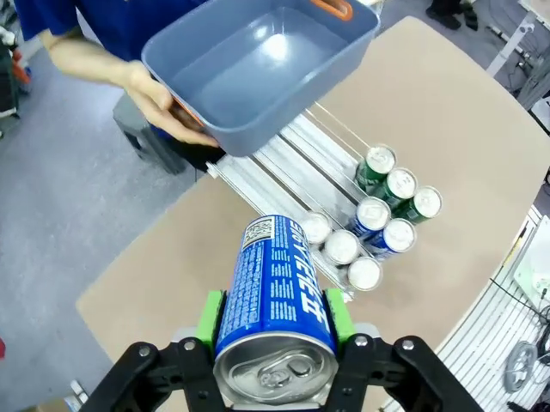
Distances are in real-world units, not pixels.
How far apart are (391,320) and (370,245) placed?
0.165 metres

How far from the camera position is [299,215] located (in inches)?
23.57

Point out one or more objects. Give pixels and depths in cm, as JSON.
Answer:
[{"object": "dark blue tub", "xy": [258, 69], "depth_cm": 43.0}]

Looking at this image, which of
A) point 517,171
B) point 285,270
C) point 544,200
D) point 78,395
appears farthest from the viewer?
point 544,200

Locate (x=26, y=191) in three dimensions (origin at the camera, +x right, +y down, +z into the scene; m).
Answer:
(-1.645, -0.110, 1.561)

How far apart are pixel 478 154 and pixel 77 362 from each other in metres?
1.960

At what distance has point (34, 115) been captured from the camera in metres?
1.723

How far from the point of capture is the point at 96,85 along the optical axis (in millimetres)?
1762

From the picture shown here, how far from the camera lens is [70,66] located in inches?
15.61

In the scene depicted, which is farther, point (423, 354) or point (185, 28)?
point (185, 28)

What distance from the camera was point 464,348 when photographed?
25.12 inches

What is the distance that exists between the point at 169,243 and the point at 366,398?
0.504 meters

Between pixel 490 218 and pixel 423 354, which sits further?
pixel 490 218

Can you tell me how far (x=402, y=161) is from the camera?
62.3 cm

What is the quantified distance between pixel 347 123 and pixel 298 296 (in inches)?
23.31

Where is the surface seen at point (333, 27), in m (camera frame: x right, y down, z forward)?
(0.088, -0.283, 0.421)

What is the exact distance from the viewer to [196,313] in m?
0.565

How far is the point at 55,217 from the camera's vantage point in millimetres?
1515
